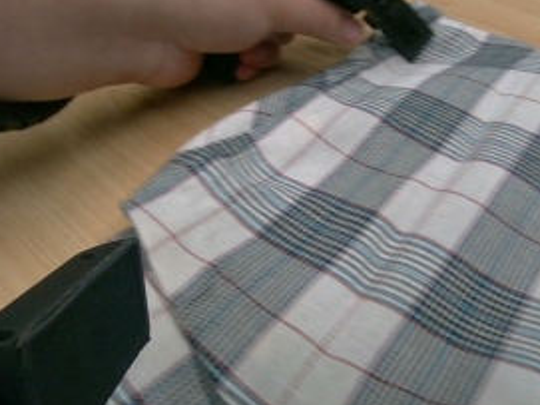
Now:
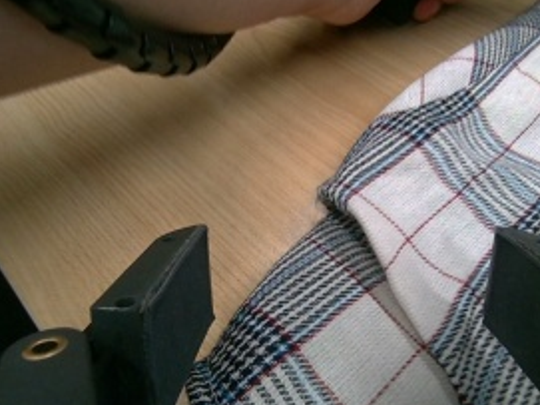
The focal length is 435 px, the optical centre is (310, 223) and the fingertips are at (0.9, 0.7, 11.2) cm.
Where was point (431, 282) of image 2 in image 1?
[185, 264]
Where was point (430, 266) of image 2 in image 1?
[189, 253]
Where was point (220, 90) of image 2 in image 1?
[75, 137]
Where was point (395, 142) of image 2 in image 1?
[178, 172]
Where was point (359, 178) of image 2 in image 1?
[145, 197]
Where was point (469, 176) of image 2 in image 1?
[235, 193]
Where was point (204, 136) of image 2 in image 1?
[56, 172]
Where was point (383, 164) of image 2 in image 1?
[165, 187]
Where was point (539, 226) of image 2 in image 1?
[284, 225]
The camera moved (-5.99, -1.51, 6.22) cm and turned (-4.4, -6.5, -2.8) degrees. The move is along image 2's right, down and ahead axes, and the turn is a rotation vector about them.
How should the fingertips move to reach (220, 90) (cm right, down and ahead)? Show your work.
In image 1: (75, 137)
Lens distortion: small
Without the rotation = (75, 137) rotated by (4.4, 6.5, 2.8) degrees = (137, 97)
Disparity in x = 137 - 220 = -83 px
Pixels from centre = 137 - 310 = -173 px
Depth = (focal length * move right - pixels from centre * move ahead) / disparity = (435 * (-5.99) - (-173) * 6.22) / (-83) = (-2605.65 - (-1076.06)) / (-83) = -1529.59 / (-83) = 18.4 cm
Right of the camera = (x - centre x) * depth / focal length = (220 - 310) * 18.4 / 435 = -3.8 cm
Down from the camera = (y - centre y) * depth / focal length = (90 - 223) * 18.4 / 435 = -5.6 cm
Offset = (right, down, depth) - fingertips = (-3.8, -5.6, 18.4) - (0.9, 0.7, 11.2) = (-4.7, -6.3, 7.2) cm
Would closing now pinch that exact spot? no
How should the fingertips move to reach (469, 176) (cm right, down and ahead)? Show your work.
In image 1: (235, 193)
Lens distortion: small
Without the rotation = (235, 193) rotated by (4.4, 6.5, 2.8) degrees = (287, 157)
Disparity in x = 287 - 469 = -182 px
Pixels from centre = 287 - 310 = -23 px
Depth = (focal length * move right - pixels from centre * move ahead) / disparity = (435 * (-5.99) - (-23) * 6.22) / (-182) = (-2605.65 - (-143.06)) / (-182) = -2462.59 / (-182) = 13.5 cm
Right of the camera = (x - centre x) * depth / focal length = (469 - 310) * 13.5 / 435 = 4.9 cm
Down from the camera = (y - centre y) * depth / focal length = (176 - 223) * 13.5 / 435 = -1.5 cm
Offset = (right, down, depth) - fingertips = (4.9, -1.5, 13.5) - (0.9, 0.7, 11.2) = (4.0, -2.2, 2.3) cm
Would closing now pinch that exact spot? no
